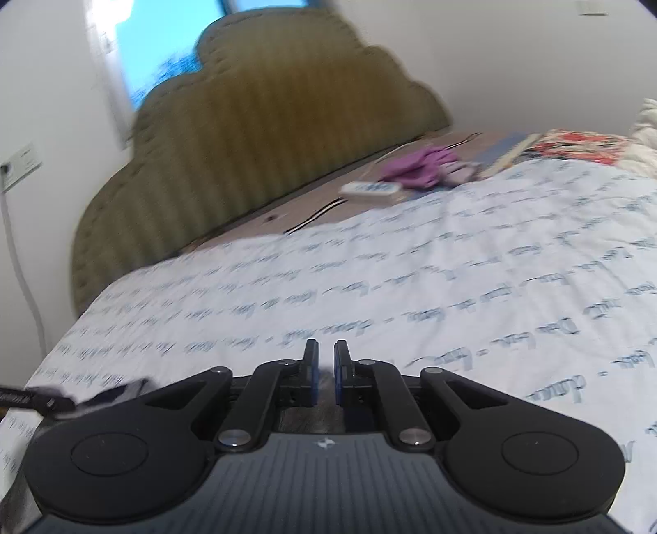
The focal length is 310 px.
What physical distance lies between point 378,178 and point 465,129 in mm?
1263

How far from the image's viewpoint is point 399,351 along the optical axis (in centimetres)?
24.6

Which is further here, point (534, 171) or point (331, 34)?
point (331, 34)

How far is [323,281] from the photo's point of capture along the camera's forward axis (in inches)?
15.09

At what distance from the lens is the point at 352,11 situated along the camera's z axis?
1.127 meters

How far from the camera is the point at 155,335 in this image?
1.272ft

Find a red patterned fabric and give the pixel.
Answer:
[575, 144]

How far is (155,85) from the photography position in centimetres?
78.4

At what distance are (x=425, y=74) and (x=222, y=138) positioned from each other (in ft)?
4.450

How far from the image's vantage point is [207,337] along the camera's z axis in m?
0.352

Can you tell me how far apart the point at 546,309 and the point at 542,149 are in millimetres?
772

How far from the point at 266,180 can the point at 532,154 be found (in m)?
0.874

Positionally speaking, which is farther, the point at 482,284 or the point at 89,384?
the point at 89,384

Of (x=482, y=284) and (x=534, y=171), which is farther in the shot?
(x=534, y=171)

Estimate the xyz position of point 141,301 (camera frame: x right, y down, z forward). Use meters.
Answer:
(-0.358, 0.054, 0.520)

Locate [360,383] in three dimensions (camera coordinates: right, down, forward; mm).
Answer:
(11, 34, 90)

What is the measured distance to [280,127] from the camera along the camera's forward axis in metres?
1.020

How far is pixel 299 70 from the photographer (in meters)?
1.010
